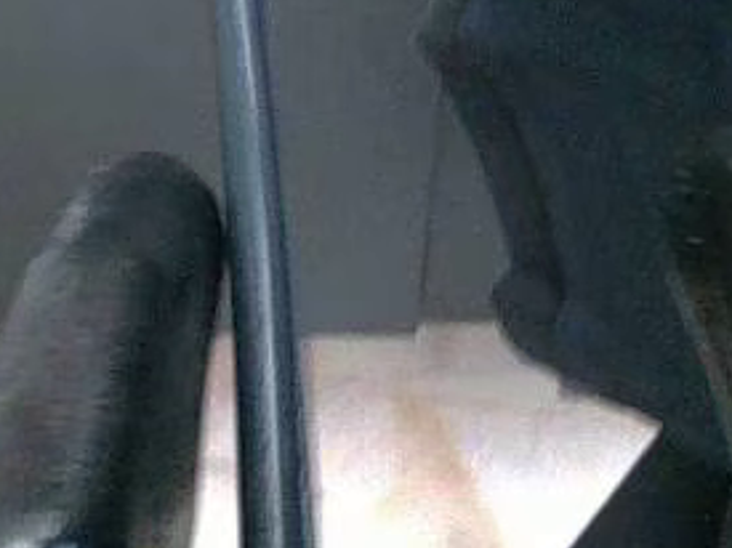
what depth is pixel (246, 155) at
Roughly is fine. Tell me briefly.
It's roughly 4 inches from the lens.
what is distance between pixel (184, 176) and pixel (504, 442)
Roughly is fine. Tell me briefly.
About 38 inches, straight-line.
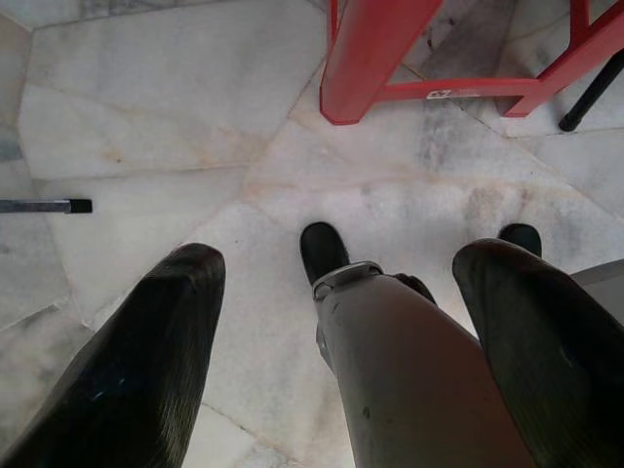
what depth is pixel (179, 95) at
Roughly is fine. Tell me briefly.
It's roughly 25 inches from the lens.
what is distance between pixel (269, 135) and pixel (523, 185)
Roughly is fine. Tell me briefly.
About 17 inches, straight-line.
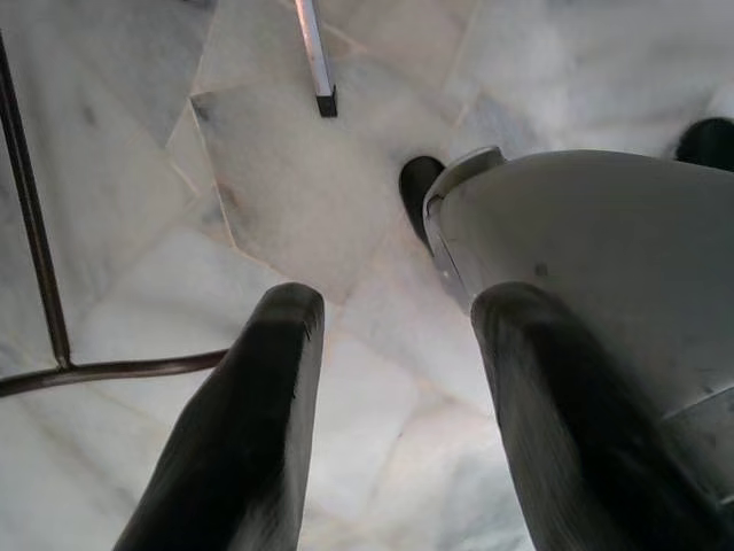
what depth is pixel (580, 102) at
Roughly is fine. Tell me briefly.
It's roughly 23 inches from the lens.
what is distance between pixel (205, 115) and pixel (431, 22)
Roughly is fine. Tell me briefly.
About 12 inches, straight-line.
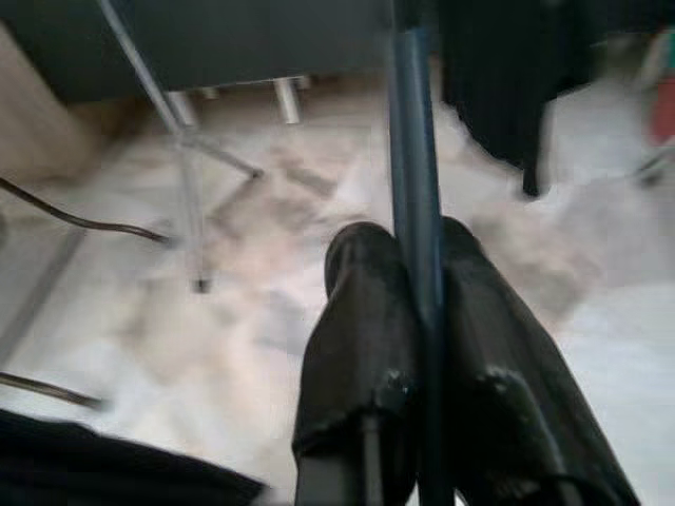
what depth is pixel (666, 233) at
Roughly is fine. Tell me briefly.
It's roughly 38 inches from the lens.
what is distance between pixel (532, 175) and pixel (666, 233)
Roughly is fine. Tell me briefly.
About 17 inches, straight-line.
